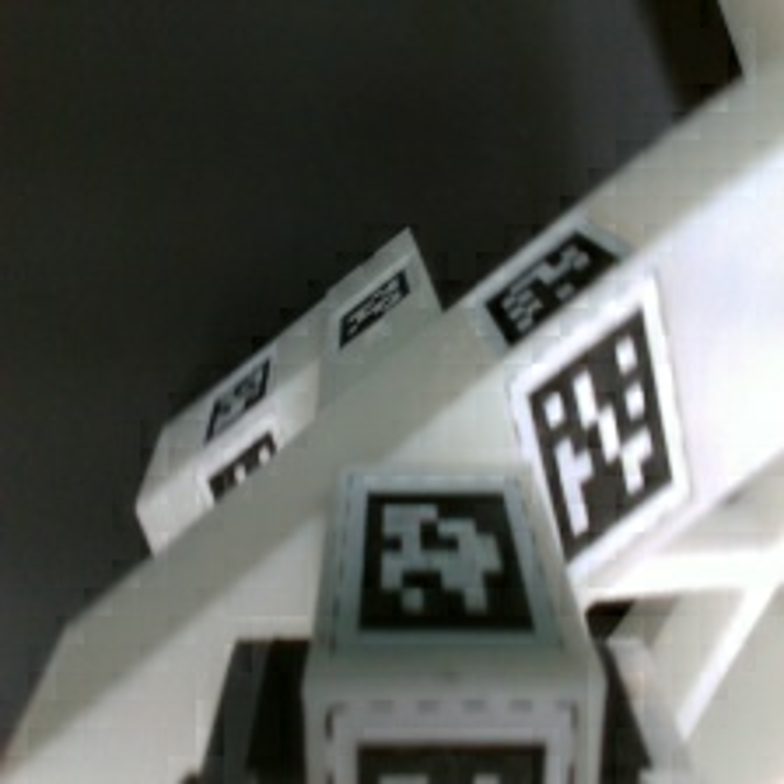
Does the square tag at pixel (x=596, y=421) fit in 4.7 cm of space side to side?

Yep.

